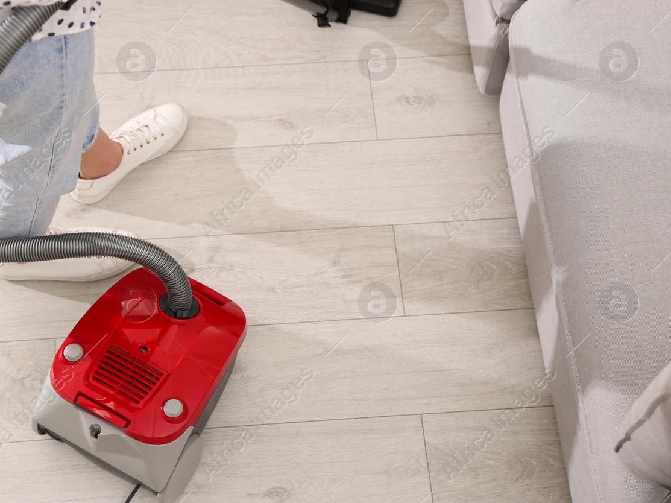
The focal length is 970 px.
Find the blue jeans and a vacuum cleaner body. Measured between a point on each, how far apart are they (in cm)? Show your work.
Blue jeans: pixel (38, 133), depth ≈ 146.7 cm
Vacuum cleaner body: pixel (141, 380), depth ≈ 157.3 cm
Offset in the image plane ≈ 42.0 cm
Depth offset = 157.3 - 146.7 = 10.6 cm
Straight-line distance = √(offset in the image plane² + depth offset²) = √(42.0² + 10.6²) = 43.3 cm
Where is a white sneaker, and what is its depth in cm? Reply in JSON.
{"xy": [67, 263], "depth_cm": 186.6}
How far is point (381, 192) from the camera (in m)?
1.992
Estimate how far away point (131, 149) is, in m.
1.966
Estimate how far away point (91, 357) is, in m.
1.595
